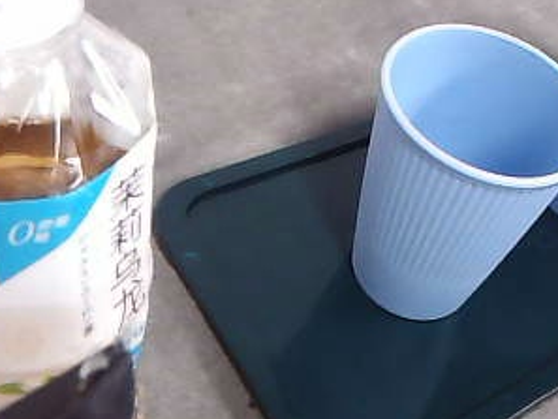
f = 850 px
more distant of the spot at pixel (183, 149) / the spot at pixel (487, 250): the spot at pixel (183, 149)
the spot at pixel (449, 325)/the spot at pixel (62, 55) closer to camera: the spot at pixel (62, 55)
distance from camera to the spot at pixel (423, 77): 13.3 in
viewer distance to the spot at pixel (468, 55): 13.2 in
